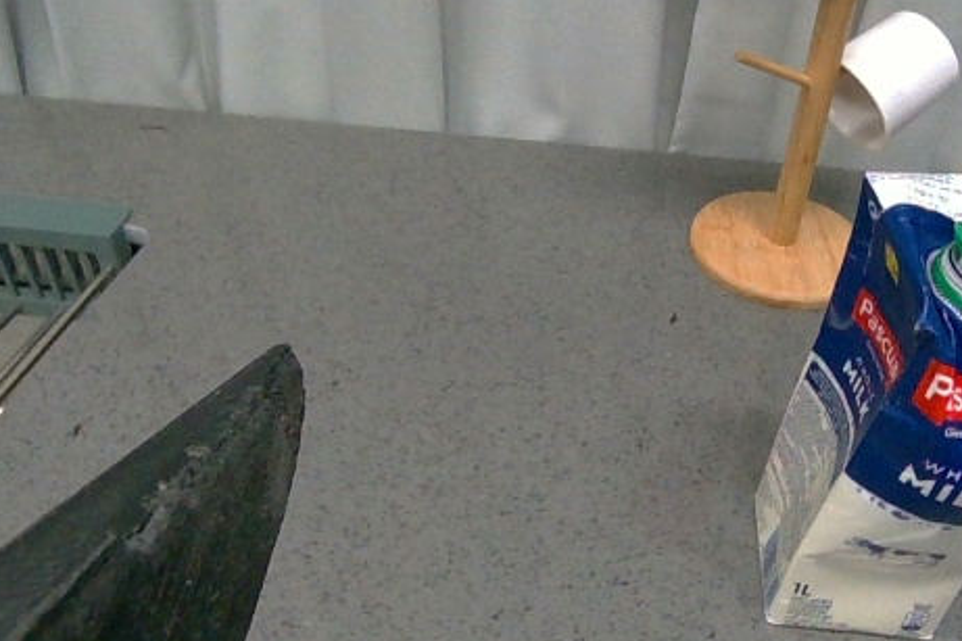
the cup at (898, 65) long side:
8.9 centimetres
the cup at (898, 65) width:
6.3 centimetres
